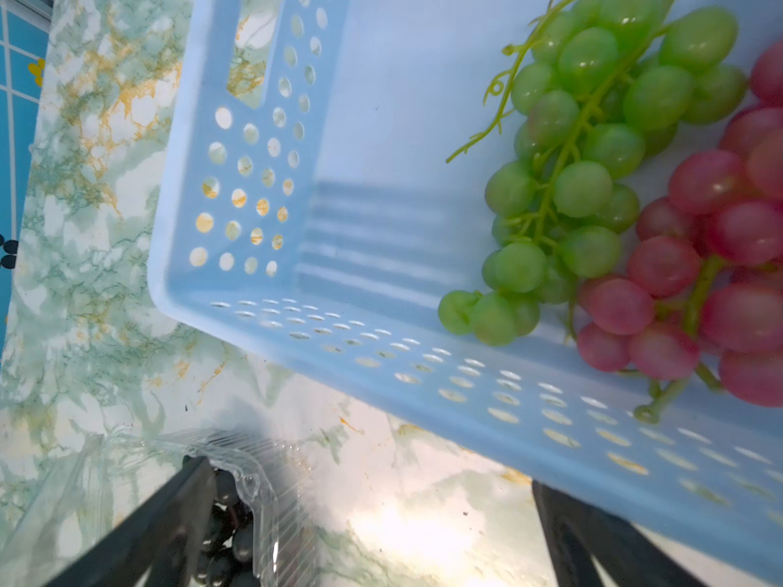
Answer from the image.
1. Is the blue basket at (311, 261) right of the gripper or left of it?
left
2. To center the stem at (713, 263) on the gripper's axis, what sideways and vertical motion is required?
11.3 centimeters right; 4.7 centimeters up
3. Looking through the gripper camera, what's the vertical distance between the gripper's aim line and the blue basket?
1.2 centimeters up
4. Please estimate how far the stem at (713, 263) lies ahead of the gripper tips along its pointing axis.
around 3.7 centimeters
